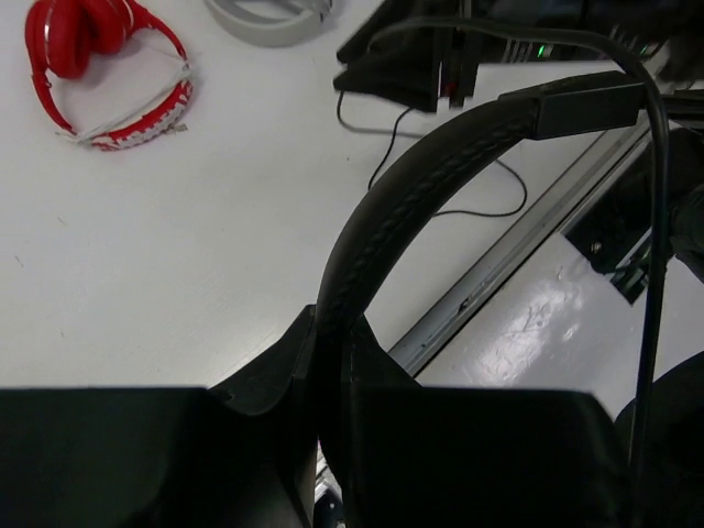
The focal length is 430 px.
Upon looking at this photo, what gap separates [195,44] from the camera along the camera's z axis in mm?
573

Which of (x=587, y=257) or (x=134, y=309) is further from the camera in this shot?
(x=587, y=257)

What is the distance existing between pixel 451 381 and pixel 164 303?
0.343 meters

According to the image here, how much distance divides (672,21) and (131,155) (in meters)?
0.540

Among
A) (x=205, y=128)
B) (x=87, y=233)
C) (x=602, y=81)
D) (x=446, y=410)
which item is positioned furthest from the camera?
(x=205, y=128)

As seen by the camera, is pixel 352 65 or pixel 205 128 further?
pixel 205 128

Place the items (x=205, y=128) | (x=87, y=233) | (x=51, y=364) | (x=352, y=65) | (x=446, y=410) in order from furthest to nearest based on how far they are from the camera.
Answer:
(x=205, y=128) > (x=87, y=233) > (x=51, y=364) > (x=352, y=65) > (x=446, y=410)

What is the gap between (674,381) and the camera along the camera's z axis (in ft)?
0.585

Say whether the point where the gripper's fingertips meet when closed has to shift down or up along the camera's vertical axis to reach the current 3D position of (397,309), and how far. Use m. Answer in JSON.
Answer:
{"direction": "down", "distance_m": 0.033}

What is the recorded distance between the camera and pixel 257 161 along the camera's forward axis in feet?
1.781

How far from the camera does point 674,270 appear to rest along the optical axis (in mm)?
543

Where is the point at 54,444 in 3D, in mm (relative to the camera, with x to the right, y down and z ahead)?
(-22, 13, 32)

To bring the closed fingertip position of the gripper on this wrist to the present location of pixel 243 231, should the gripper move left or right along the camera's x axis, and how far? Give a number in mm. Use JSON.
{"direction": "left", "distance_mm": 125}

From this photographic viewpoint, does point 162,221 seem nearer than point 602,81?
No

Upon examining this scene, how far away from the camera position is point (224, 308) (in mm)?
501

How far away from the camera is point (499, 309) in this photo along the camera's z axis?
517 millimetres

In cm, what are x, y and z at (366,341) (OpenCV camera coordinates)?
(0.4, 1.8, 10.6)

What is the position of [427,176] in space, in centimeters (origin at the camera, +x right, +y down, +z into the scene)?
(1.7, -2.0, 9.6)

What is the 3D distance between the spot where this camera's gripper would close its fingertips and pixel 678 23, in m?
0.262

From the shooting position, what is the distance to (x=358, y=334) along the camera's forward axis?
0.110 meters

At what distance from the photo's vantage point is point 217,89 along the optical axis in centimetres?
56.1

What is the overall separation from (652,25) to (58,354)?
597 mm

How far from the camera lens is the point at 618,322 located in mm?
523

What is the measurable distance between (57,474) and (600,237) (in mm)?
609

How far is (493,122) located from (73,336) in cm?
53.0

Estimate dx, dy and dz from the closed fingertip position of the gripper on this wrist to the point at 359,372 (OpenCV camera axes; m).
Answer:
(0.007, 0.004, -0.063)

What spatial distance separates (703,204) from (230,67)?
0.557 meters
